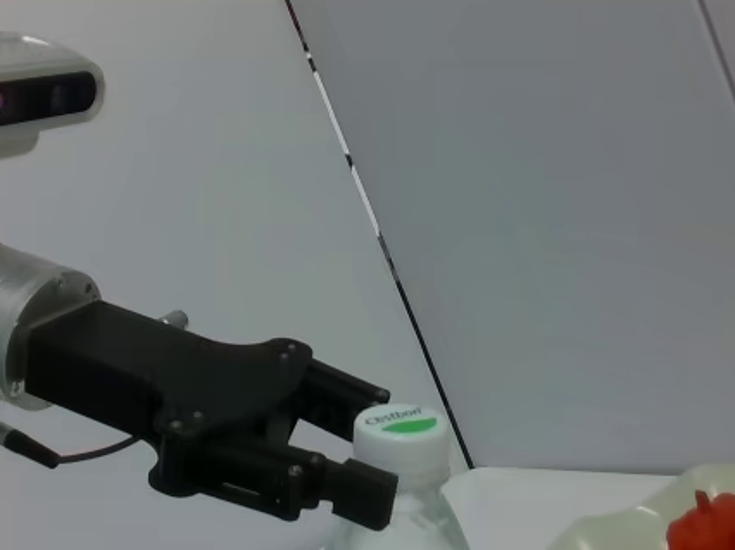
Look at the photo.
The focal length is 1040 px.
How far away from the viewer does the point at <304, 25> sit? (in millimeters) Digits only.
934

Between the point at <354, 359> and the point at <333, 276>, how far is it? (in millimeters) Digits only.
77

From the camera's point of view, is the point at <523, 142> or the point at <354, 359> farther away?
point at <354, 359>

I need to know: is the point at <502, 375> over 500 millimetres from the camera?
Yes

Let me know the depth of the point at <333, 276>. (in millimeters) Digits only.
934

Could you estimate how far the point at <302, 354> is from the camera? (in millimeters) Digits only.
405

Taking depth into account, what's the distance between the point at <496, 292> and the point at <302, 354>? (in millimeters) Digits only.
454

In the actual world, the point at <304, 25> is how far from the point at <502, 375>? (in millimeters) Digits only.
354

